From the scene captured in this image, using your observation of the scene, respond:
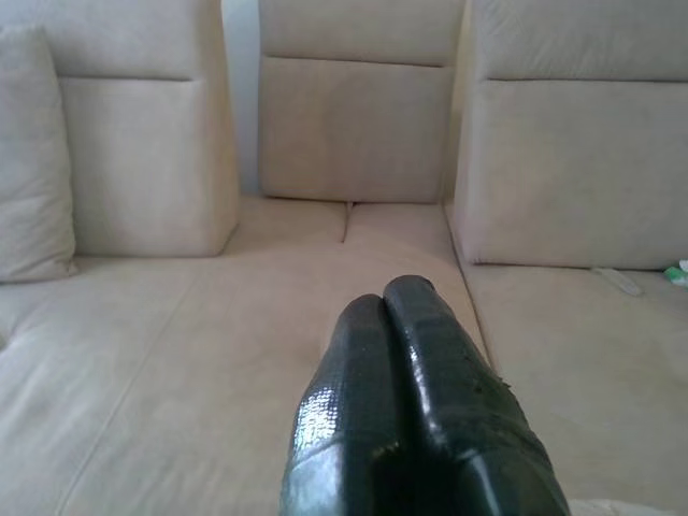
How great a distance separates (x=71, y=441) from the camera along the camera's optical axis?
57.9 cm

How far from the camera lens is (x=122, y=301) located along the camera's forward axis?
2.707 feet

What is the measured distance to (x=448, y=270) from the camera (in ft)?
3.11

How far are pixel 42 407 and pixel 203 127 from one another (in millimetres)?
575

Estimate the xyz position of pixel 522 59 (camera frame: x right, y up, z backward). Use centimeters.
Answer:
(35.2, 39.7, -86.8)

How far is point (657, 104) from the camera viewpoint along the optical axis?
2.860ft

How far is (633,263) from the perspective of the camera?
0.92 metres

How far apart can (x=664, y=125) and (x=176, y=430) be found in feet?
3.43

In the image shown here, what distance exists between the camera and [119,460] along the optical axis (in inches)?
21.89

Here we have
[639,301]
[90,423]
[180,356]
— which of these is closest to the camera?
[90,423]

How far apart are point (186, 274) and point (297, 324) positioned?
28.2 cm

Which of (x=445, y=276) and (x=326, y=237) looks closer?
(x=445, y=276)

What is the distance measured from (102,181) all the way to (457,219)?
0.78 metres

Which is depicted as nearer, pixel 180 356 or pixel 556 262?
pixel 180 356

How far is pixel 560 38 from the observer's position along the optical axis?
85.4 centimetres

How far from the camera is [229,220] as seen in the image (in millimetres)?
1018

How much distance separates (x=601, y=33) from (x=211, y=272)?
0.91 m

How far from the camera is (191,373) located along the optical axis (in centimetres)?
68.0

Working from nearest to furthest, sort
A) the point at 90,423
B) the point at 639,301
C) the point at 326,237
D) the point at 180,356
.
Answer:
the point at 90,423 < the point at 180,356 < the point at 639,301 < the point at 326,237

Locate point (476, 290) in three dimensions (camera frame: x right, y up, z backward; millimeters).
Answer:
(266, -68, -894)

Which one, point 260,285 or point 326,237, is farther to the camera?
point 326,237

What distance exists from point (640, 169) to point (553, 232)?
8.28 inches

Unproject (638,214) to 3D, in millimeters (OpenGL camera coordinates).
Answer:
(603, 89, -897)
